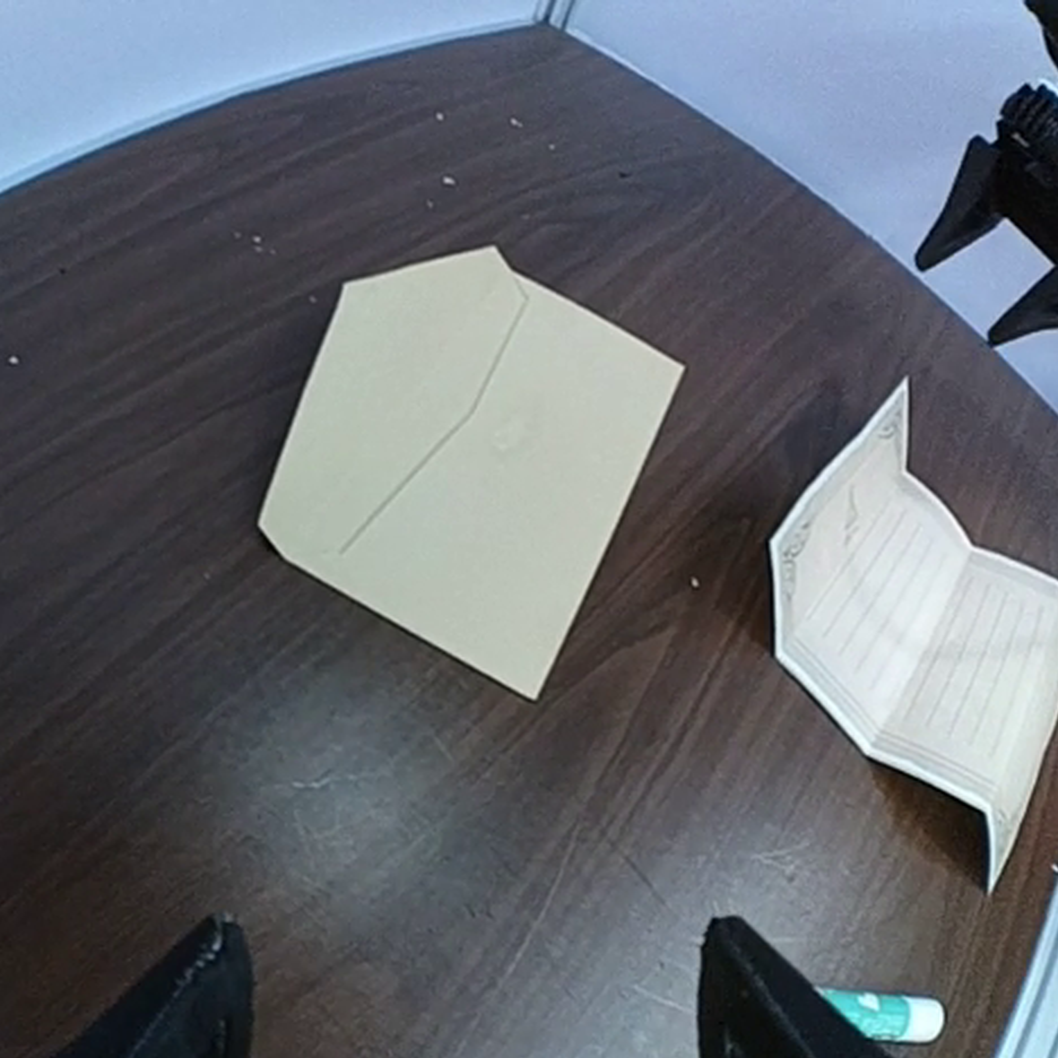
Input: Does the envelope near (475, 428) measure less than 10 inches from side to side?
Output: yes
